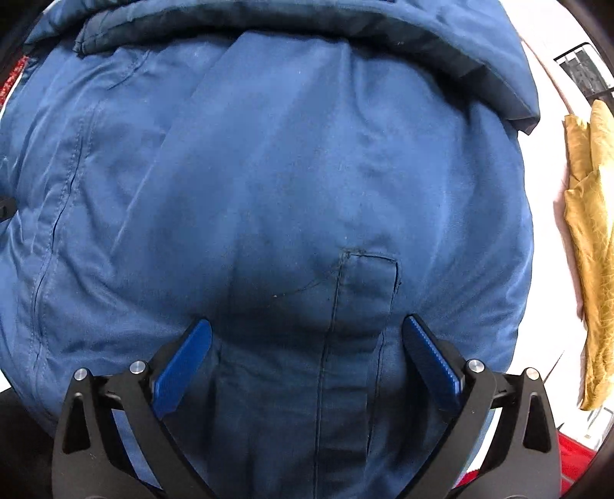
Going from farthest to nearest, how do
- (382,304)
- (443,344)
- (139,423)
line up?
(382,304), (443,344), (139,423)

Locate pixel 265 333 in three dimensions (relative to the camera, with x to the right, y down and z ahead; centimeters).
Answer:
(-2.2, 4.2, 11.8)

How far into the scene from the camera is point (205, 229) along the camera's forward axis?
114mm

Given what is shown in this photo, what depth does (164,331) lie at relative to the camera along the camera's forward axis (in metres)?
0.112

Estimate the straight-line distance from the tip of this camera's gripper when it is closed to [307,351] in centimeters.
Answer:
1.9

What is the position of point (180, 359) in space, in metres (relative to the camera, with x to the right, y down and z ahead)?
(-0.050, 0.042, 0.078)

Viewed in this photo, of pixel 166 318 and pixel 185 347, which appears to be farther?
pixel 166 318

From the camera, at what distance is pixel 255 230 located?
0.115 metres

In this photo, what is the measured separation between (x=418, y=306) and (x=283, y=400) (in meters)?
0.090

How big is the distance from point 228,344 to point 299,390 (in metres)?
0.046

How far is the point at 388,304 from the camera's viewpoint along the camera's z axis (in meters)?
0.114

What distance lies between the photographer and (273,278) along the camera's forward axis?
11.5 cm

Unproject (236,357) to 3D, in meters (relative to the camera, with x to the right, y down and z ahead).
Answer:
(-0.039, 0.058, 0.119)

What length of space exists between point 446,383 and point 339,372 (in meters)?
0.063

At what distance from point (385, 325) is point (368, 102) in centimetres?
12.5

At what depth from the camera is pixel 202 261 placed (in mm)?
114

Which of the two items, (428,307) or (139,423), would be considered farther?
(428,307)

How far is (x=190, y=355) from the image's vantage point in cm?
8.6

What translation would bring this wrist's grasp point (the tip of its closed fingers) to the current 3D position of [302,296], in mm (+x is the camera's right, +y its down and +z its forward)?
(-3, -15, -14)

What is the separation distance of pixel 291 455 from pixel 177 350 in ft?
0.293

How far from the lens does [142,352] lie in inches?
4.24

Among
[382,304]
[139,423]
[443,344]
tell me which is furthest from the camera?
[382,304]

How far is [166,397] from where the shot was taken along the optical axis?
61 mm

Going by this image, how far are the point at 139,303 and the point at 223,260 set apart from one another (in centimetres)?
6.3

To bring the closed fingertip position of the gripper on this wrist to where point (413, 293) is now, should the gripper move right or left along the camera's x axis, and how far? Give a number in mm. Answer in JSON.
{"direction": "right", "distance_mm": 55}

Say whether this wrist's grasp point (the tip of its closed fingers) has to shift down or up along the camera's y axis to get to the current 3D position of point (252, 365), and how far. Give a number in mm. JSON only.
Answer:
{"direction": "down", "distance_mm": 26}

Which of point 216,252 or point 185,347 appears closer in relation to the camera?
point 185,347
